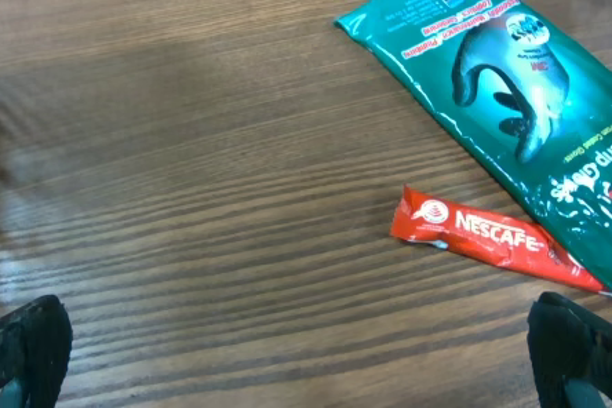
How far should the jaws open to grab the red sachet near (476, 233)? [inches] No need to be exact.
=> 1
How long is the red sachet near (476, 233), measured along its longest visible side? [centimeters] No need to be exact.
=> 10
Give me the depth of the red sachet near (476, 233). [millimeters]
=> 244
